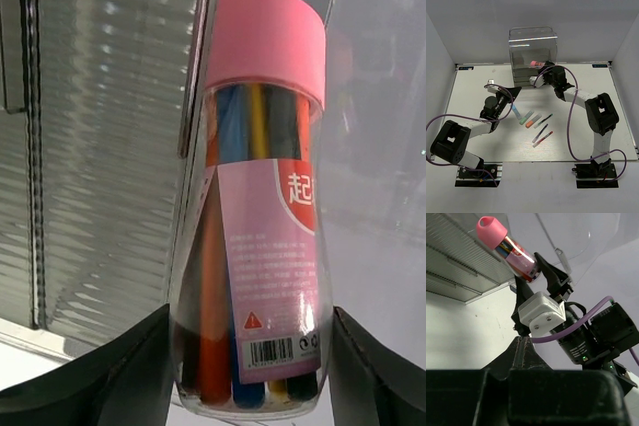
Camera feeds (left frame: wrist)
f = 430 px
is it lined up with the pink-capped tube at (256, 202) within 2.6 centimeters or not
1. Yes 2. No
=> 2
